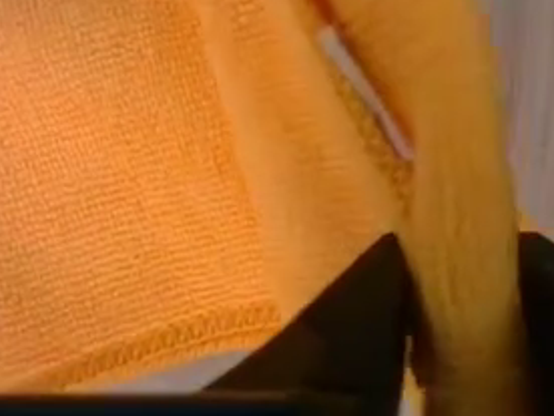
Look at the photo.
Range to pixel x=322, y=358 in inches? Leave out the unit.
Answer: 2.6
Need depth of pixel x=23, y=228 from the camera. Give it in inches. Leave out the unit.
Answer: 6.1
Give me the range from the camera to pixel x=13, y=244. Give it in inches. Leave out the unit.
Answer: 6.1
Estimate how far from the lens pixel x=548, y=97 is. Give it in inches. Leave out the unit.
Answer: 6.7
Estimate the distance from the camera to pixel x=314, y=352. Give it in inches. Leave out the unit.
Answer: 2.7
